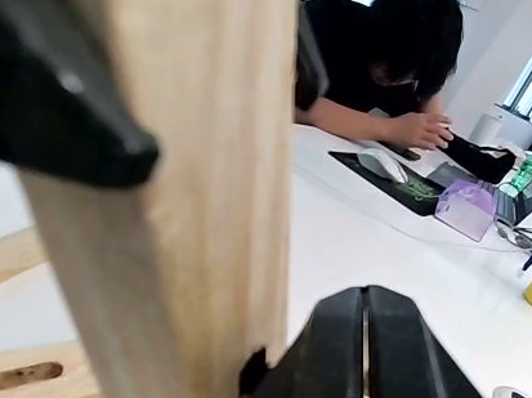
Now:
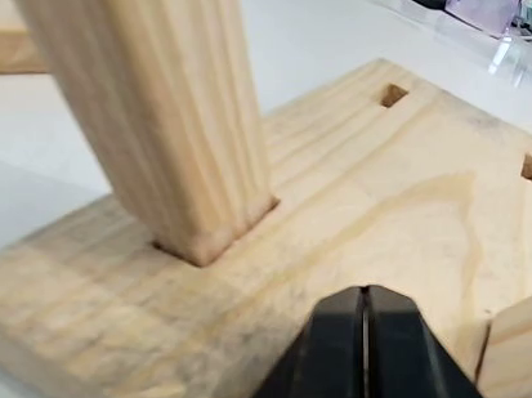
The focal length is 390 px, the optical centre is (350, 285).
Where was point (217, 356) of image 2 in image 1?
out of view
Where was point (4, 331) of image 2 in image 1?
out of view
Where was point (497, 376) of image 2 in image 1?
out of view
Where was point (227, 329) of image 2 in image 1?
out of view
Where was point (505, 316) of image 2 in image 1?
out of view
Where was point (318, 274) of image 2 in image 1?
out of view
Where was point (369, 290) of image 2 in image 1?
on the gripper
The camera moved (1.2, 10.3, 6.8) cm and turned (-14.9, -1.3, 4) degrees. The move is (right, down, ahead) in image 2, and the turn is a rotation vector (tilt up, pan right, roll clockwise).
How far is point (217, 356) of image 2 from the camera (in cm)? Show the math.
Match in image 1: out of view, so can't triangulate
Estimated depth ≈ 8.6 cm
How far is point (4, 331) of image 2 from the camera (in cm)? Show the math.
Match in image 1: out of view, so can't triangulate
Estimated depth ≈ 8.1 cm
